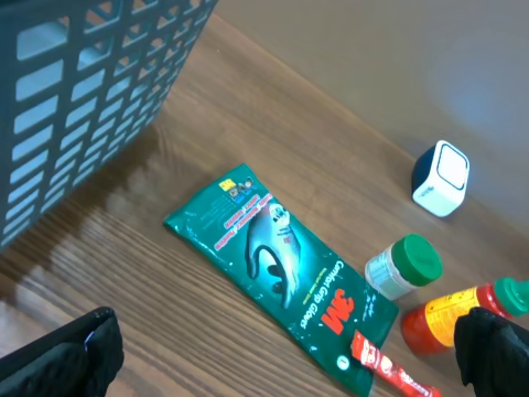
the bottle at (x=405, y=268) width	6.1 cm.
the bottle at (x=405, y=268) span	9.6 cm.
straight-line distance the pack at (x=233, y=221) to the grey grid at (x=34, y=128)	23.3 cm.
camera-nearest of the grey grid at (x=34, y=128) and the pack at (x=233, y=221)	The grey grid.
